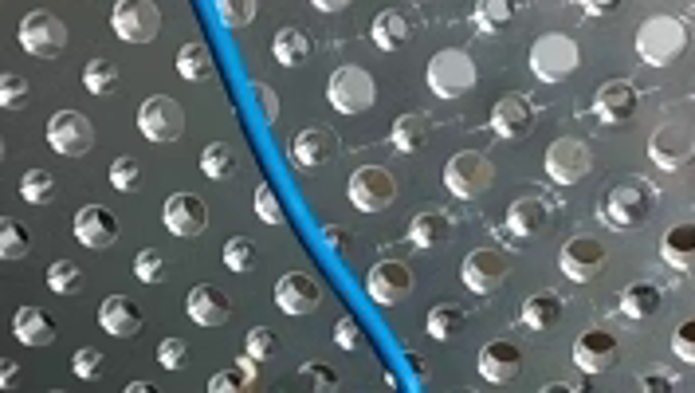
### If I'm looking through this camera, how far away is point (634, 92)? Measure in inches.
8.7 in.

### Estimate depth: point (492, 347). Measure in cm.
24.3 cm.

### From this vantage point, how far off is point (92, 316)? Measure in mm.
259 mm.

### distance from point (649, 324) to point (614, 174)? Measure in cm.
3.2 cm.

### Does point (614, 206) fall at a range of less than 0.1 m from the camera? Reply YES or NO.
NO.

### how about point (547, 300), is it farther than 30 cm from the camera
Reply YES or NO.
NO.

